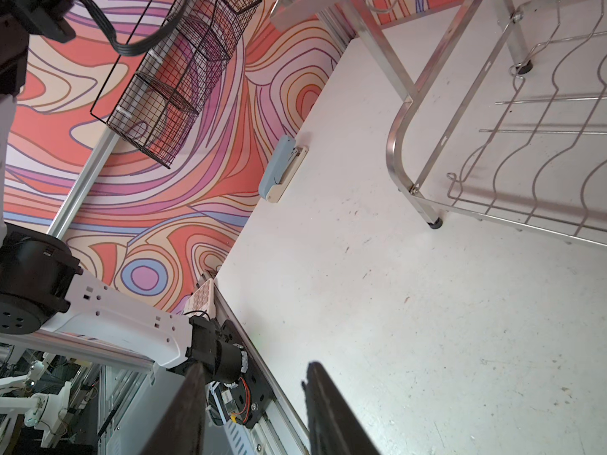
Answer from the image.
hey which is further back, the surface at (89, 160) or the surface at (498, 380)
the surface at (89, 160)
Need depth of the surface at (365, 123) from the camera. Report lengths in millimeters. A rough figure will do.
598 millimetres
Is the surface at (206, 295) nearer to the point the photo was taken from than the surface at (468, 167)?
no
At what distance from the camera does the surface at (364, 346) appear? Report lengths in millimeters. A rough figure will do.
412 millimetres
